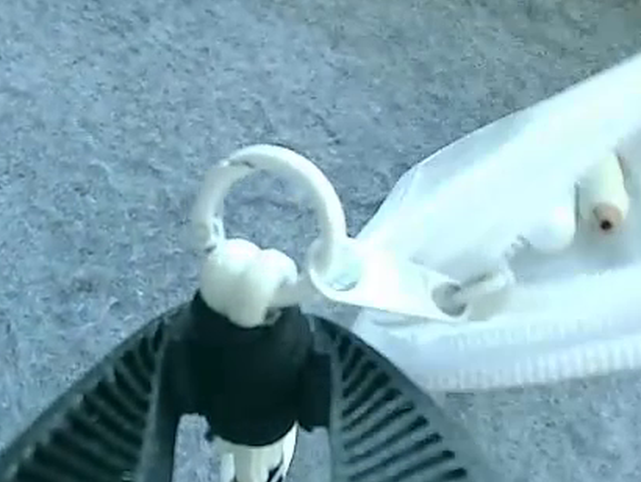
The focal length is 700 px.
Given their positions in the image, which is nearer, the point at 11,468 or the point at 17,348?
the point at 11,468

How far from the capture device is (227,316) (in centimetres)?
11.3

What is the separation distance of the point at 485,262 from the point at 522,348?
17 millimetres

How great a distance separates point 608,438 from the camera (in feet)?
0.845

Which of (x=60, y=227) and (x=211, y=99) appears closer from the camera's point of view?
(x=60, y=227)

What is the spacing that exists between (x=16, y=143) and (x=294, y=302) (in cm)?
21.7

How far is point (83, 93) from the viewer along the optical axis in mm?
303

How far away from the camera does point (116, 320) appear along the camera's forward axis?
0.833 ft

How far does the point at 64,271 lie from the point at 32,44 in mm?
119

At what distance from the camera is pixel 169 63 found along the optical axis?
0.318m

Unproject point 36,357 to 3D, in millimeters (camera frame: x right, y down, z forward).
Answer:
(-98, 40, 244)

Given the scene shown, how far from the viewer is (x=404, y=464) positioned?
91 millimetres

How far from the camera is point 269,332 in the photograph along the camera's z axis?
11.3 centimetres

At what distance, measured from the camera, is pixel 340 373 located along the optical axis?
111 millimetres

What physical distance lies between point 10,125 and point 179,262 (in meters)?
0.097

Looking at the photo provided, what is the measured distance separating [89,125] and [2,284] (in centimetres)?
7.8

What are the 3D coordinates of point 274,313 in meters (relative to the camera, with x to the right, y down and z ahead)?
(-0.007, 0.012, 0.114)

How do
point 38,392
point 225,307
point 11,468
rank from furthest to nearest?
point 38,392 > point 225,307 > point 11,468

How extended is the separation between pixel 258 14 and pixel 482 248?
9.65 inches

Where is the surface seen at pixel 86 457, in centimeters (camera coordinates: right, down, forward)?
(-3.0, 2.7, 9.1)

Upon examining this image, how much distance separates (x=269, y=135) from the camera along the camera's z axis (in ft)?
0.998

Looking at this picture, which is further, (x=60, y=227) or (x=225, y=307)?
(x=60, y=227)

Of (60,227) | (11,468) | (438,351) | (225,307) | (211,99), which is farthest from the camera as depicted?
(211,99)
